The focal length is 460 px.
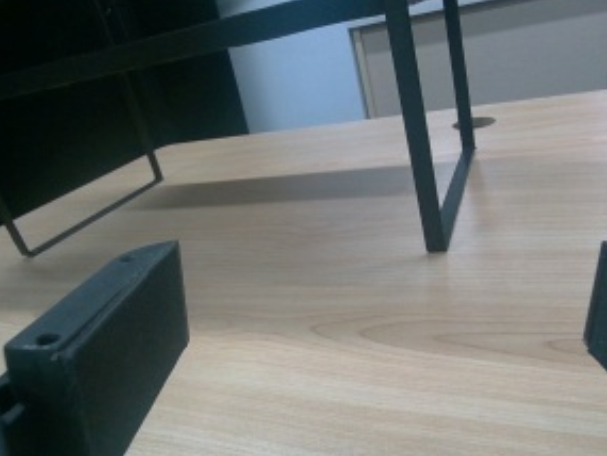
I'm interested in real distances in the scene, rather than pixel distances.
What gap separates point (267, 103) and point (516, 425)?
1.925 meters

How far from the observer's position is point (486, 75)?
1.561m

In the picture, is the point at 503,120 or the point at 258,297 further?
the point at 503,120

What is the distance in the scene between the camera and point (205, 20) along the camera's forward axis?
1.681 metres

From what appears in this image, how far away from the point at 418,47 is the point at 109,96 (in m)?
1.080

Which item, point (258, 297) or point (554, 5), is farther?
point (554, 5)

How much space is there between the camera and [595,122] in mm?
422

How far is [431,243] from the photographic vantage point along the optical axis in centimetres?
26.7

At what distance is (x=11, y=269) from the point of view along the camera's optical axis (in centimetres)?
43.2

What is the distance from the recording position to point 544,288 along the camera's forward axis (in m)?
0.214

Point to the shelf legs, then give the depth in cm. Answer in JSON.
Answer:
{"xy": [427, 143], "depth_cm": 23.8}

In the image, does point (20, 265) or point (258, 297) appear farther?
point (20, 265)

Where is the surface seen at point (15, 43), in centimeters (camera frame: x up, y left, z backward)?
(54.1, 83.8, -143.1)

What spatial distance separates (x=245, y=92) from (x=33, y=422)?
6.661 feet

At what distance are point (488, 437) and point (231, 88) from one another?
1.761 m

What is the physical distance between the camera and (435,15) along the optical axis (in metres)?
1.536

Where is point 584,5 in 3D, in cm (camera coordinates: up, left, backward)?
(68.5, -86.4, -134.4)

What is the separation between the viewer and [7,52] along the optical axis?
141.0 cm
